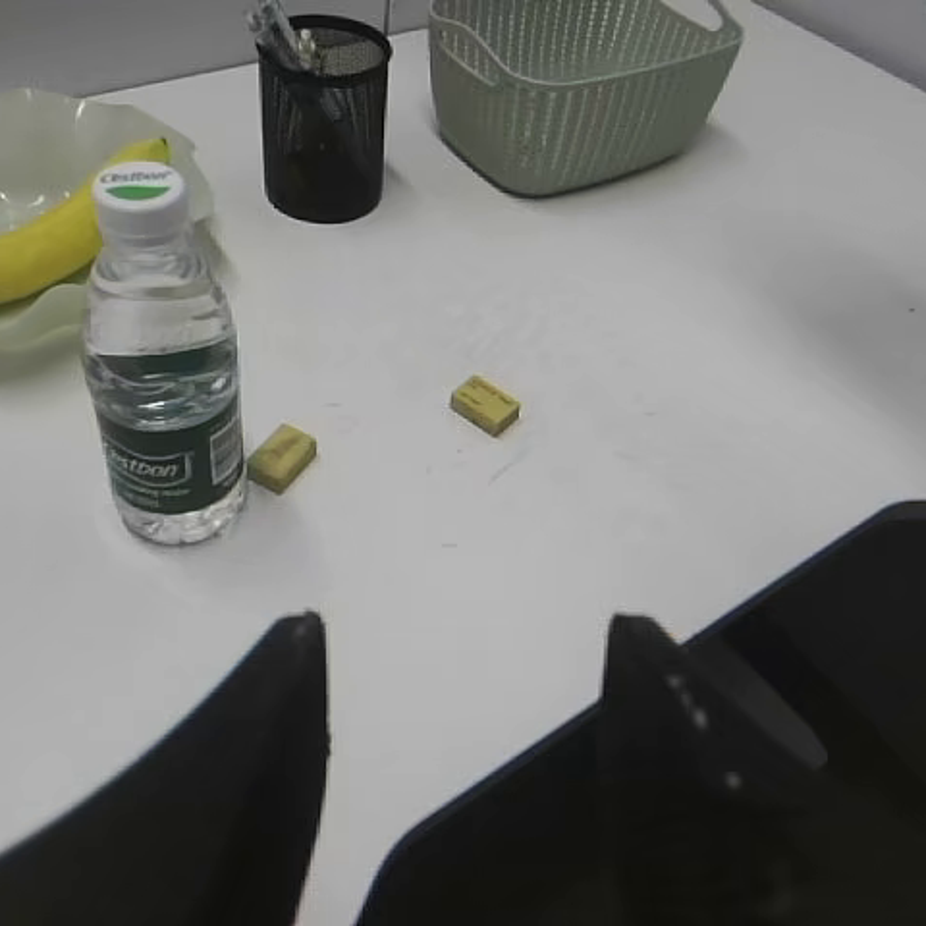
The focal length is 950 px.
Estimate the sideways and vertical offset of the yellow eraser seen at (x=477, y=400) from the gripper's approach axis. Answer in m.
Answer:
0.013 m to the right, 0.089 m down.
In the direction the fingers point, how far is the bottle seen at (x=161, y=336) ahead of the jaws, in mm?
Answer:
236 mm.
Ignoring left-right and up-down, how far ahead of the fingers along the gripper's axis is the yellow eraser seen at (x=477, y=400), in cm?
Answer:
36.8 cm.
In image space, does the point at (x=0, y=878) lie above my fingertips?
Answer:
No.
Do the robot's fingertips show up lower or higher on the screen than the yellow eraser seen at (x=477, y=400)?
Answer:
Lower.
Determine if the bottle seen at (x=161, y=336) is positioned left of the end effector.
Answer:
Yes.
